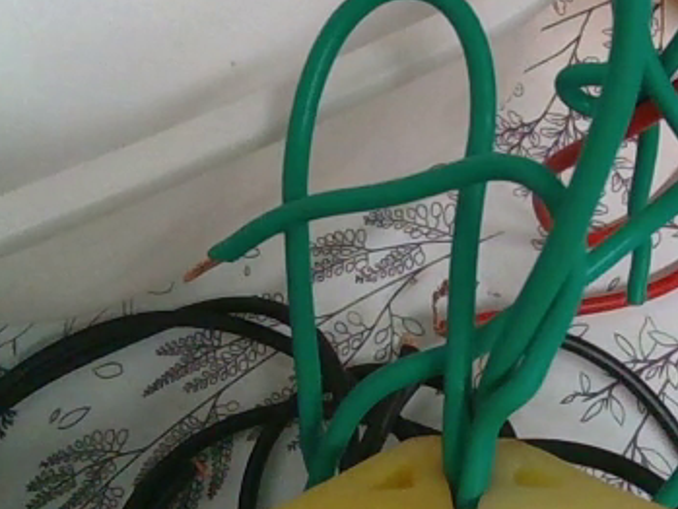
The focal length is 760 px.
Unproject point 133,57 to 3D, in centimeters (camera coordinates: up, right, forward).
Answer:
(4.4, -4.5, 17.5)

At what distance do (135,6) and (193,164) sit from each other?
0.312ft

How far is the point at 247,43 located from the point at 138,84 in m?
0.025

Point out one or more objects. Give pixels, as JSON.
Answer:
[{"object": "green cable", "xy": [605, 129]}]

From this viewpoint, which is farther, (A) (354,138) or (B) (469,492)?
(A) (354,138)

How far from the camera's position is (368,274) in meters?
0.155

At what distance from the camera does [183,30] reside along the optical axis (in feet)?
0.578

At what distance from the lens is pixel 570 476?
0.260ft

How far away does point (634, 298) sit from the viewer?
0.457 feet

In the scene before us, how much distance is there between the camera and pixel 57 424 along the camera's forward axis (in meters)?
0.153

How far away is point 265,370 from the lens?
0.151m

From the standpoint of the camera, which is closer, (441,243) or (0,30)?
(441,243)

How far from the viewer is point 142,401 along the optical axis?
0.501 ft

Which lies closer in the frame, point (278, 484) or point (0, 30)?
point (278, 484)

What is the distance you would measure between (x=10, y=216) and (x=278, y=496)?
7.3 centimetres

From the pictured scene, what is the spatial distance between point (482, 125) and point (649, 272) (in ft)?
0.257

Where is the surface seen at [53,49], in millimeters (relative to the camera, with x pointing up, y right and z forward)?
(46, -63, 178)

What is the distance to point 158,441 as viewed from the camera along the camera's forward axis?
0.150m
